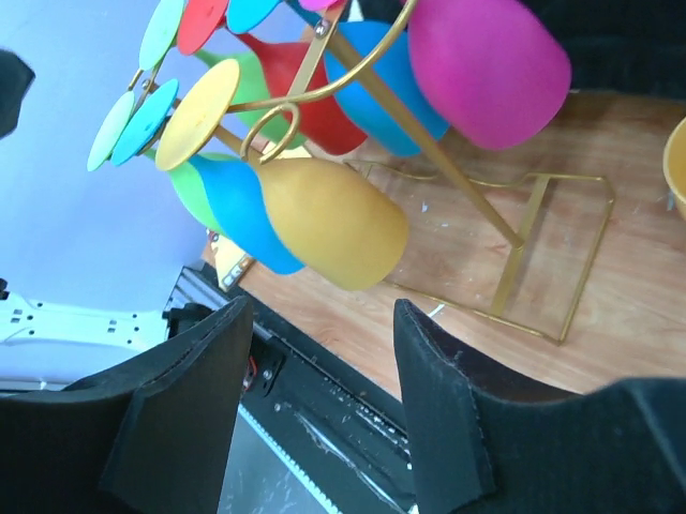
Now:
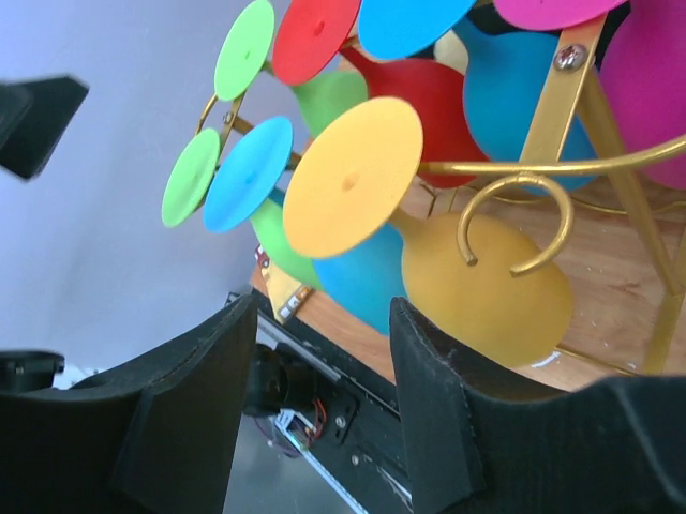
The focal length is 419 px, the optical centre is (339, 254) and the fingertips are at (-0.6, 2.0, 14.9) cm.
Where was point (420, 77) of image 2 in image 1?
[298, 55]
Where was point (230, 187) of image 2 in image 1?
[134, 134]
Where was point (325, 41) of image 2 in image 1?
[212, 20]
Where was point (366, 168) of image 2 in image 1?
[208, 110]
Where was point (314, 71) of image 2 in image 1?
[201, 42]
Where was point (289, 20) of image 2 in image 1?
[192, 5]
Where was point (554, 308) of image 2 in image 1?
[384, 239]
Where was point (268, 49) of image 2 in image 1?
[177, 28]
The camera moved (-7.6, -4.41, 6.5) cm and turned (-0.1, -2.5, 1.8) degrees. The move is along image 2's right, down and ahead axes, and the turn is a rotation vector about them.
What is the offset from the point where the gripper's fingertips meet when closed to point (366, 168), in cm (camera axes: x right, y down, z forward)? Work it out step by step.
Match in image 1: (208, 110)
Lens distortion: small
Corrected for the turn = (208, 110) rotated by (0.1, 2.5, -1.8) degrees = (223, 115)
Parallax in x = 223 - 366 = -143 px
Pixels from centre = 223 - 339 = -116 px
Depth = (focal length * move right - pixels from centre * move ahead) / parallax = (419 * (-7.6) - (-116) * 6.5) / (-143) = (-3184.4 - (-754)) / (-143) = -2430.4 / (-143) = 17.0 cm
Right of the camera = (x - centre x) * depth / focal length = (366 - 339) * 17.0 / 419 = 1.1 cm
Down from the camera = (y - centre y) * depth / focal length = (168 - 254) * 17.0 / 419 = -3.5 cm
Offset = (right, down, depth) - fingertips = (1.1, -3.5, 17.0) - (-0.6, 2.0, 14.9) = (1.7, -5.5, 2.1) cm
Between the fingers? no
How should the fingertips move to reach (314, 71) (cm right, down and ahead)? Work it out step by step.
Match in image 1: (201, 42)
Lens distortion: small
Corrected for the turn = (201, 42) rotated by (0.1, 2.5, -1.8) degrees = (214, 48)
Parallax in x = 214 - 314 = -100 px
Pixels from centre = 214 - 339 = -125 px
Depth = (focal length * move right - pixels from centre * move ahead) / parallax = (419 * (-7.6) - (-125) * 6.5) / (-100) = (-3184.4 - (-812.5)) / (-100) = -2371.9 / (-100) = 23.7 cm
Right of the camera = (x - centre x) * depth / focal length = (314 - 339) * 23.7 / 419 = -1.4 cm
Down from the camera = (y - centre y) * depth / focal length = (71 - 254) * 23.7 / 419 = -10.4 cm
Offset = (right, down, depth) - fingertips = (-1.4, -10.4, 23.7) - (-0.6, 2.0, 14.9) = (-0.8, -12.4, 8.8) cm
Between the fingers? no
